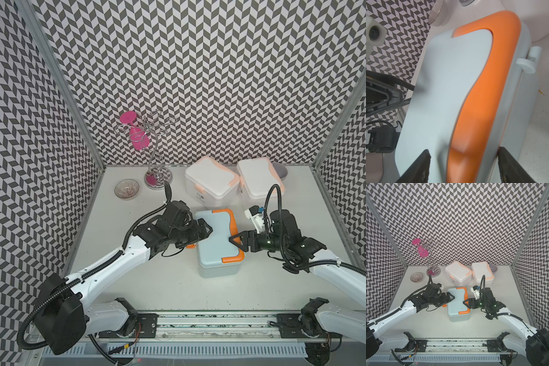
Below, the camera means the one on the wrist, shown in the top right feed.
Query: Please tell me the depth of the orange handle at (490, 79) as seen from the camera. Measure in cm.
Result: 8.1 centimeters or so.
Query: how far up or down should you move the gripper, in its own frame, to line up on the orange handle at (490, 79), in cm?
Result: Roughly 6.2 centimeters up.
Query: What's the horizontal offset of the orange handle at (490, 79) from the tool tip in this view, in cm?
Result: It comes to 2.6 centimeters right.
